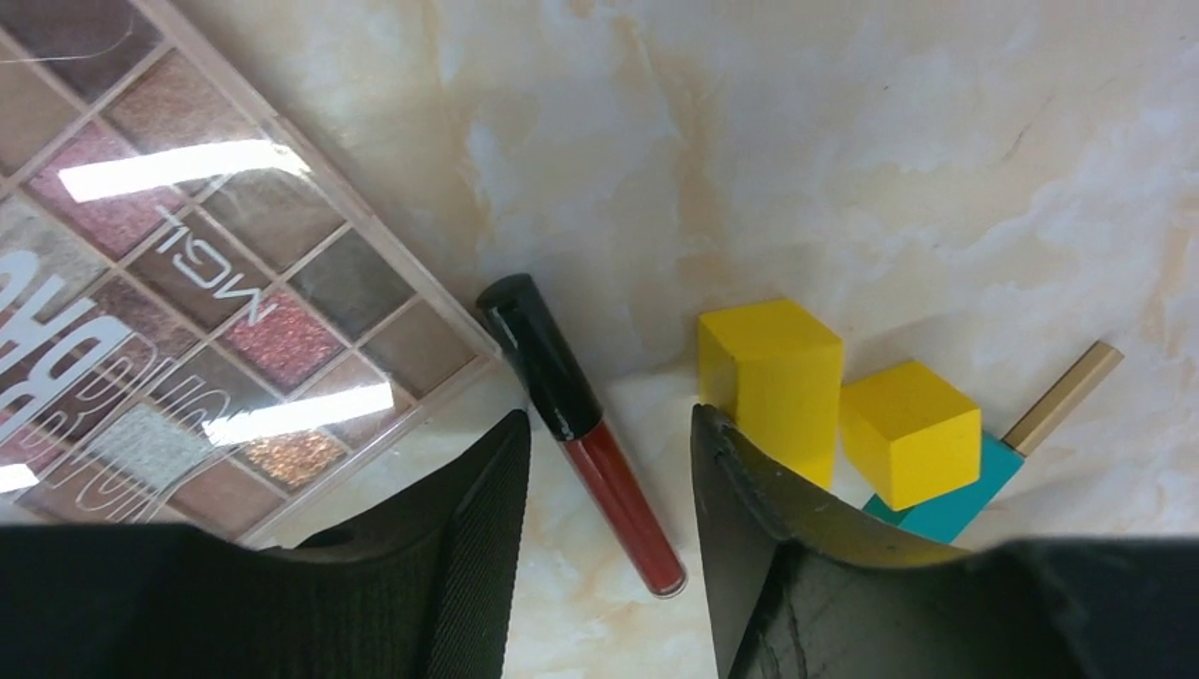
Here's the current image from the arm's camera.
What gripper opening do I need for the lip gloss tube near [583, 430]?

0.4 inches

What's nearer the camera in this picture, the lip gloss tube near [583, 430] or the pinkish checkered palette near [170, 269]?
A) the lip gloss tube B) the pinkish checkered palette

B) the pinkish checkered palette

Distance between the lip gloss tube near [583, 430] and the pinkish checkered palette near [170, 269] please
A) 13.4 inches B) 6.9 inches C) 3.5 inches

C) 3.5 inches

